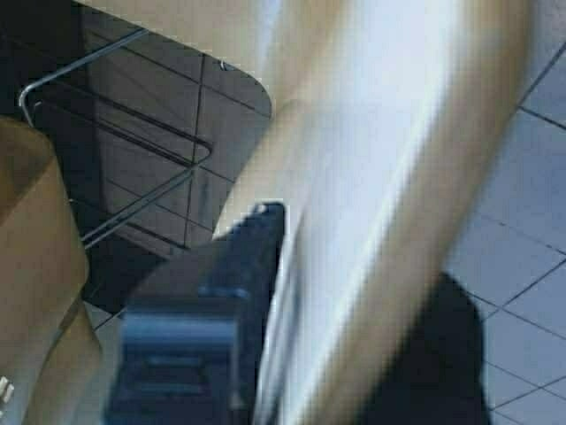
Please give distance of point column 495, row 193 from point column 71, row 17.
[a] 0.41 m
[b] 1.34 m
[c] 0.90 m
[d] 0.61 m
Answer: c
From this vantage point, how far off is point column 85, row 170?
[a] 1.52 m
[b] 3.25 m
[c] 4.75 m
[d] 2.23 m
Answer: a
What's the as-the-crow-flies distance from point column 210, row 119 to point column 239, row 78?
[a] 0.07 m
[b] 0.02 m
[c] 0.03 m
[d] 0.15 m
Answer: d
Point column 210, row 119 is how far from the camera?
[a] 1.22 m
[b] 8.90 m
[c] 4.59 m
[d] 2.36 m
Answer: a
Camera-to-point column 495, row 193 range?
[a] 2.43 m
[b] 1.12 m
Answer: b
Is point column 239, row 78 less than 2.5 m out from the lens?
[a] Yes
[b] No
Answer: a
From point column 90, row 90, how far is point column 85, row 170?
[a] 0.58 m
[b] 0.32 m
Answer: b
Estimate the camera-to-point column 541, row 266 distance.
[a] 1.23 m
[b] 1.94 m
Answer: a
